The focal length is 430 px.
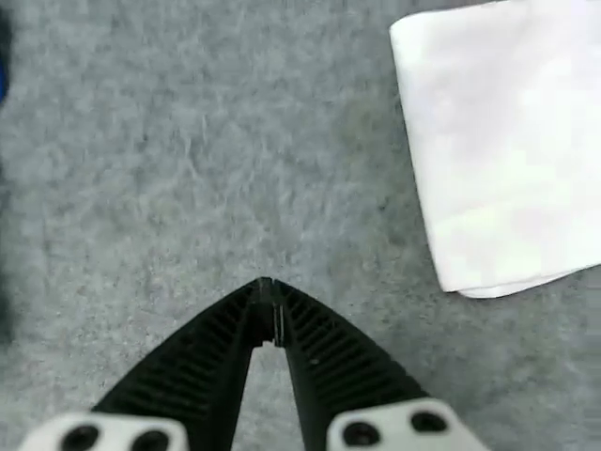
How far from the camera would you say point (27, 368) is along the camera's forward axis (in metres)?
0.232

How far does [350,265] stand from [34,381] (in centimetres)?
18.3

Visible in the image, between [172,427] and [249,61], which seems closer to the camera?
[172,427]

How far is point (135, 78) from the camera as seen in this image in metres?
0.222

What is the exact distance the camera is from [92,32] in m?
0.219

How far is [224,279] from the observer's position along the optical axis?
0.756 feet

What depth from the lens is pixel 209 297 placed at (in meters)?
0.231

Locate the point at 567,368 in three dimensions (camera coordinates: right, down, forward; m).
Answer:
(0.156, 0.083, 0.240)

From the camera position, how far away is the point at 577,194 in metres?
0.232

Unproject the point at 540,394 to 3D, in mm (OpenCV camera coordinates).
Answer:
(141, 97, 241)

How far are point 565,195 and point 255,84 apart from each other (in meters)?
0.176

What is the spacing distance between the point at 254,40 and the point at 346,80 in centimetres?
5.1

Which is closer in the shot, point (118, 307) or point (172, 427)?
point (172, 427)

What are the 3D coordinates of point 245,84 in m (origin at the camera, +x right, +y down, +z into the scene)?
(-0.023, -0.071, 0.223)

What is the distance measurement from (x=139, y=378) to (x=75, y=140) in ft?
0.569

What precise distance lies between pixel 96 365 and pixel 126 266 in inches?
2.26

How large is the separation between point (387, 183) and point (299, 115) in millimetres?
59

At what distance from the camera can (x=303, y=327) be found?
0.348 feet

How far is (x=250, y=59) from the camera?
22.1 cm

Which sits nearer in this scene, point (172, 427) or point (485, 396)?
point (172, 427)

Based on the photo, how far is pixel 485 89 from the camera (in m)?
0.226
